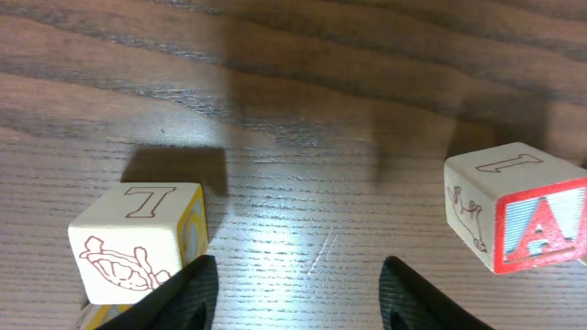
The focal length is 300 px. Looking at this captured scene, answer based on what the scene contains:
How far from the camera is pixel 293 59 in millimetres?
95

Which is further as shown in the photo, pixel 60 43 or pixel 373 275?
pixel 373 275

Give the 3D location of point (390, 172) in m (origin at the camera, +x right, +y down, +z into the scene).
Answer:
(0.035, 0.003, 0.112)

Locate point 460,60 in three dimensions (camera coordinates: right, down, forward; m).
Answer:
(0.054, -0.035, 0.097)

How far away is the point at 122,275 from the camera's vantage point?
0.087 m

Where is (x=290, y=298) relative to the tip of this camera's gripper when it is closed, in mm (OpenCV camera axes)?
(-2, 26, 38)

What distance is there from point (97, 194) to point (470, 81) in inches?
5.45

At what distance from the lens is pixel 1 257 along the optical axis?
0.387ft

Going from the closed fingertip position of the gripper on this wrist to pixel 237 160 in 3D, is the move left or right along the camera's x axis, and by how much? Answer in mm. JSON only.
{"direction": "left", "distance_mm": 20}

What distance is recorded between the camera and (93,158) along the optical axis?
0.341 ft

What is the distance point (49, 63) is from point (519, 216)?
0.491 ft

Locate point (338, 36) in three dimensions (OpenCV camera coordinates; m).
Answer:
(0.013, -0.040, 0.093)

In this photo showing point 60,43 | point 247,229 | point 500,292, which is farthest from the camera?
point 500,292

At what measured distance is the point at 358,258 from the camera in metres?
0.126

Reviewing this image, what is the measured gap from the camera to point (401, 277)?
0.076m

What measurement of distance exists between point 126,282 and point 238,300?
0.187ft

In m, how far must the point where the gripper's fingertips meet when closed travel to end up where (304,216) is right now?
0.026

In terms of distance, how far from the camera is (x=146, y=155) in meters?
0.104

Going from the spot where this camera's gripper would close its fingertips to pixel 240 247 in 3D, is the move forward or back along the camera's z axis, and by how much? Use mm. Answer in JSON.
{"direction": "forward", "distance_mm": 26}

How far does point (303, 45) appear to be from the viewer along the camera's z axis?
0.093 m

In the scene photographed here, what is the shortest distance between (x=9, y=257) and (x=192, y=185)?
0.083 metres

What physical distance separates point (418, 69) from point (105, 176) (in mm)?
115

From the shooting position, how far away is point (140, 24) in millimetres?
89

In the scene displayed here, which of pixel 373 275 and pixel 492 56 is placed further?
pixel 373 275

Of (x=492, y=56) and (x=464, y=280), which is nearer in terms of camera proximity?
(x=492, y=56)

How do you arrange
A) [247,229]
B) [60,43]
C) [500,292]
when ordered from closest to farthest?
1. [60,43]
2. [247,229]
3. [500,292]
